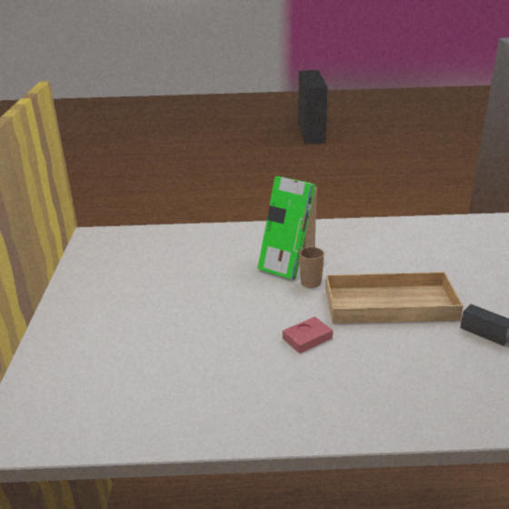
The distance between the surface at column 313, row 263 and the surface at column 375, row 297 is 14.0 cm.
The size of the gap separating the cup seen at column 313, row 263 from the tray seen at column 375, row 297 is 1.2 cm.
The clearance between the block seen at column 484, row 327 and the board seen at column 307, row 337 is 23.5 cm.
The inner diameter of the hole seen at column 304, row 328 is 2.6 cm.
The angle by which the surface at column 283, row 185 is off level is 67 deg.
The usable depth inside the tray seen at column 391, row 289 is 3.0 cm.
